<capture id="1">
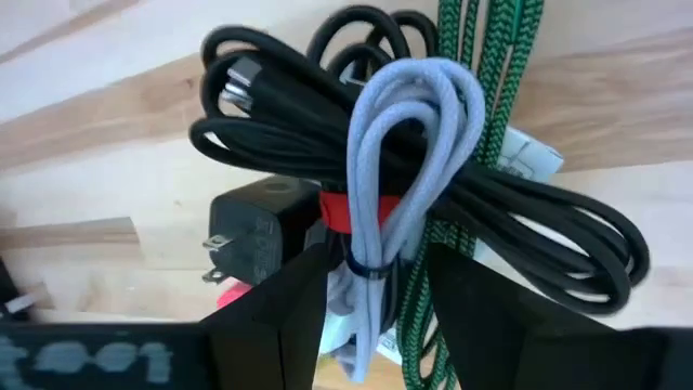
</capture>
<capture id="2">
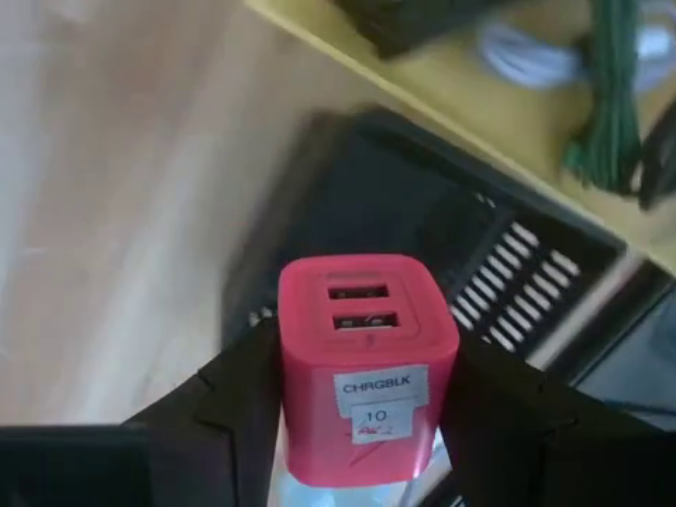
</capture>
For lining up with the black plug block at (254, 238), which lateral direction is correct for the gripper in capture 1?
Left.
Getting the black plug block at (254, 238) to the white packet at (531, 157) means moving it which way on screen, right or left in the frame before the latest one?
Right.
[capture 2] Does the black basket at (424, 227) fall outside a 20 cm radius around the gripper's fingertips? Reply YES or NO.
NO.
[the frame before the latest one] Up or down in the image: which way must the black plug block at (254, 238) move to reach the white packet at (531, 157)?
Up.
